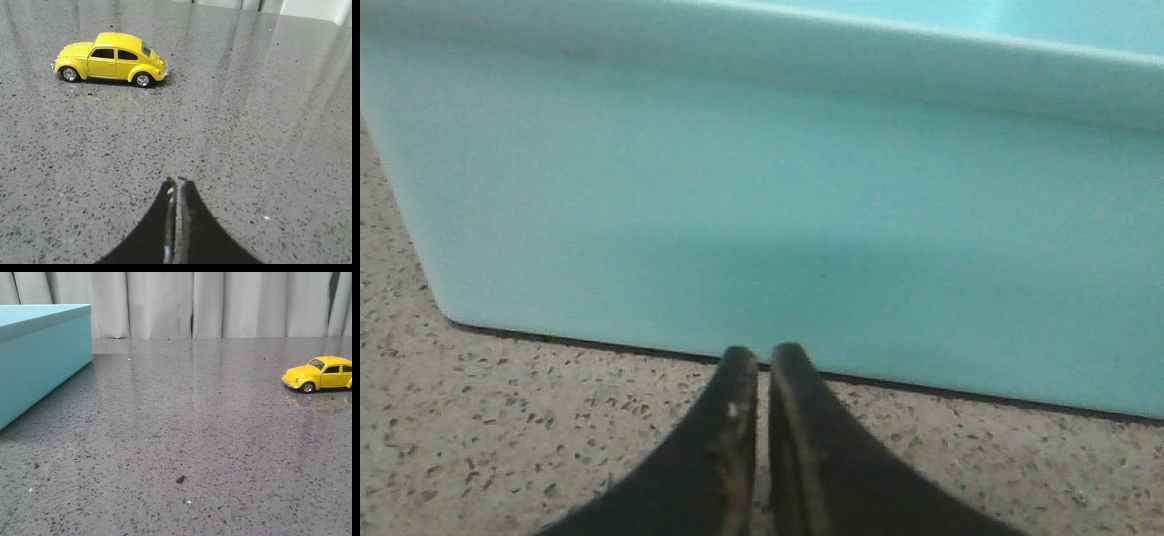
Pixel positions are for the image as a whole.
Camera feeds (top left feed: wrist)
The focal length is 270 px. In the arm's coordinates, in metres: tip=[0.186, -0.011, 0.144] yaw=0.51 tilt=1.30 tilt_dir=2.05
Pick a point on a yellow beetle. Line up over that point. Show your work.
Yellow beetle: at (111, 59)
Where the gripper would land: (173, 253)
Error right in the picture ≈ -0.058 m
Error up in the picture ≈ 0.168 m
Picture right, in the arm's axes = (cos(yaw), sin(yaw)) = (cos(0.51), sin(0.51)) = (0.873, 0.488)
Picture up, in the arm's axes = (-sin(yaw), cos(yaw)) = (-0.488, 0.873)
Move = error right × picture right + error up × picture up = -0.058 × (0.873, 0.488) + 0.168 × (-0.488, 0.873) = (-0.133, 0.118) m
New position = tip + move = (0.186, -0.011) + (-0.133, 0.118) = (0.053, 0.107) m
Distance to move = √((-0.133)² + 0.118²) = 0.178 m
Already lined up (within 0.02 m)? 0.178 ≥ 0.02, so no
